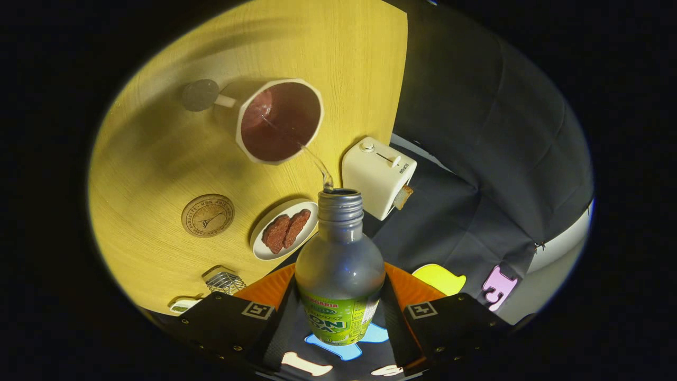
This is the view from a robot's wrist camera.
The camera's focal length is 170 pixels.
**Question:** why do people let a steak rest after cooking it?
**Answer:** resting helps the meat hold on to its juices when it's cut.

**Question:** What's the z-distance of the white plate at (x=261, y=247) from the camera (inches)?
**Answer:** about 14.2 in

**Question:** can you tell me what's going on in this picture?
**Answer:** a gripper is holding a grey bottle with a green label near a pot with liquid streaming between them, with a toaster, a plate of food and a round coaster on a wooden surface.

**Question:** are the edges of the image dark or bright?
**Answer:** the edges are dark, with black surrounding the rounded fisheye view.

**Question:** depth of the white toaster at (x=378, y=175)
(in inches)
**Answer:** about 15.2 in

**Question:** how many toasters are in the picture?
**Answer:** there is one toaster.

